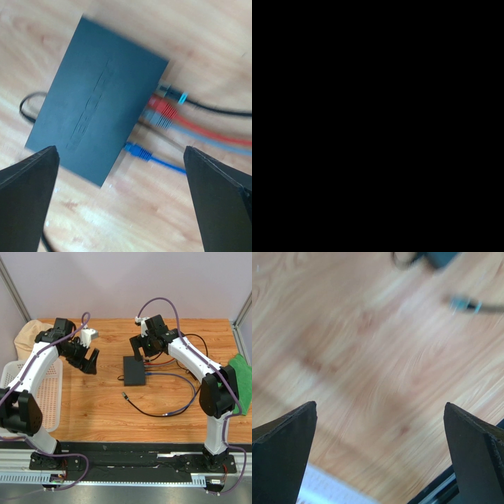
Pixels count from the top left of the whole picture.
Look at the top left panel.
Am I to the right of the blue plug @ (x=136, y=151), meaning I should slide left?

no

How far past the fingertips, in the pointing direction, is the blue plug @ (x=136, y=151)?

Something like 5.9 centimeters.

